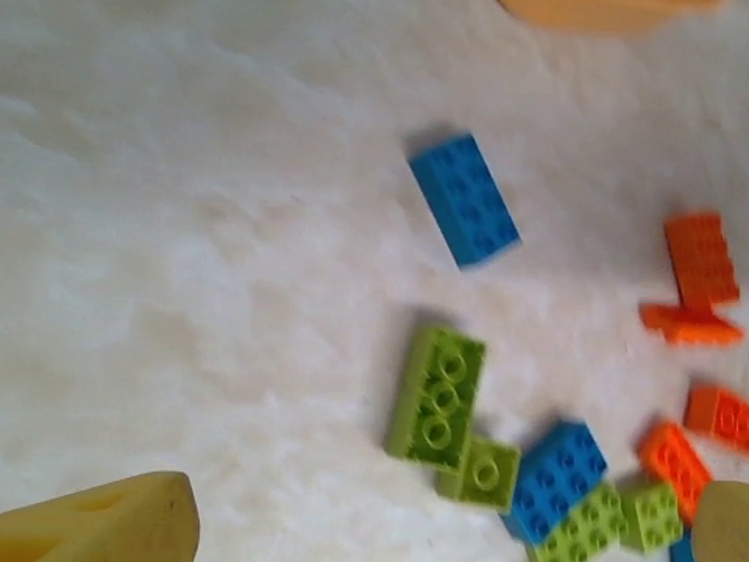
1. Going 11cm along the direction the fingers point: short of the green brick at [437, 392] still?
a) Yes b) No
a
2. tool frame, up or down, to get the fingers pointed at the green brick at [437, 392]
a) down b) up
a
